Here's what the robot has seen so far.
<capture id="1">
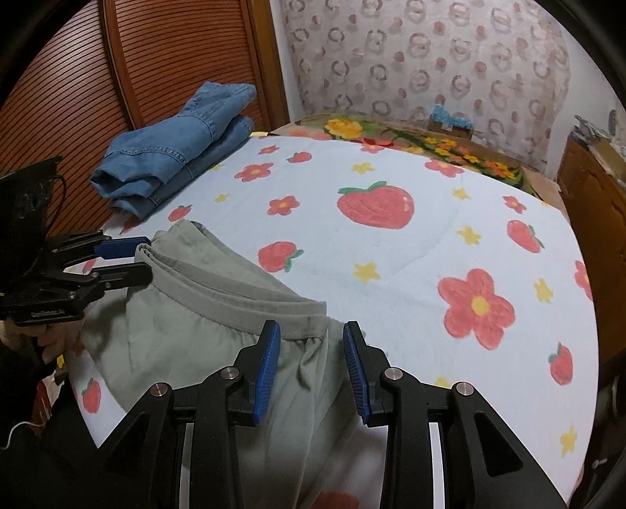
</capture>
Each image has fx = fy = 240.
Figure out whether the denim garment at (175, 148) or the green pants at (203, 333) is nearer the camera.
The green pants.
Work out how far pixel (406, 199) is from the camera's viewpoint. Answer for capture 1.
25.5 cm.
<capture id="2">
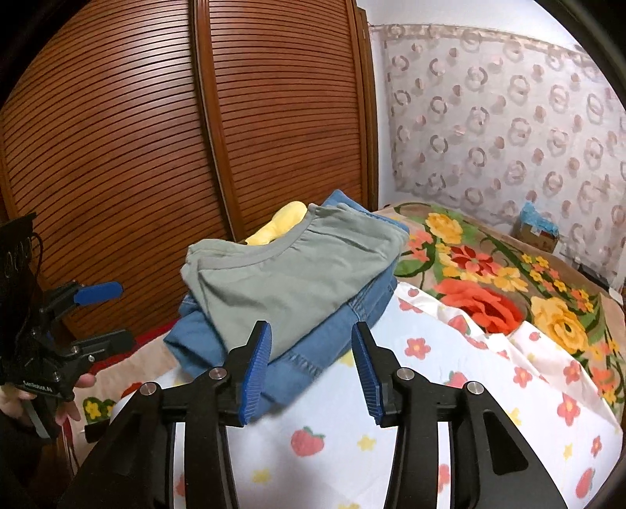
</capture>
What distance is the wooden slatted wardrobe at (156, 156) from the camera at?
51.6 cm.
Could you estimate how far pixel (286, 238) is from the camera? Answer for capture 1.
23.8 cm.
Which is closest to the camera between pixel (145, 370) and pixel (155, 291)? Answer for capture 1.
Pixel (145, 370).
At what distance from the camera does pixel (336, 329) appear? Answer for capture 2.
24.4 cm.
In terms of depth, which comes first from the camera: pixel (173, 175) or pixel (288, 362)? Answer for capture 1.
Pixel (288, 362).
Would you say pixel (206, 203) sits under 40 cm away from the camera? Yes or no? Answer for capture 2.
No.
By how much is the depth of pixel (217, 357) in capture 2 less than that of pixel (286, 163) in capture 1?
12.2 cm.
